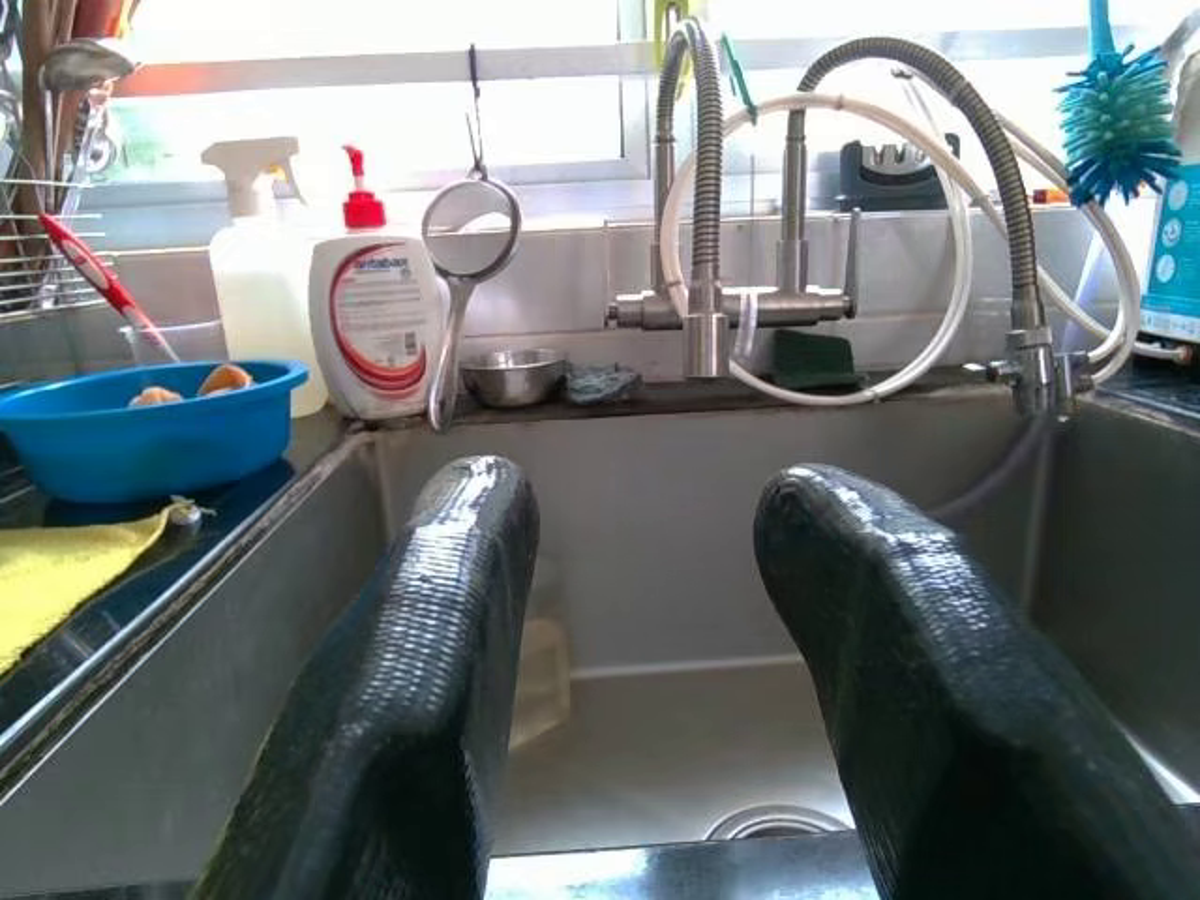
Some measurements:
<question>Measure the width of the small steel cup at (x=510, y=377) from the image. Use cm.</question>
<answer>about 7.7 centimeters</answer>
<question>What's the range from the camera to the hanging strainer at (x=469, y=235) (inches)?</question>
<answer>about 22.2 inches</answer>
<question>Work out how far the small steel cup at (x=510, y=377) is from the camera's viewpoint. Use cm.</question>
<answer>about 55.2 centimeters</answer>
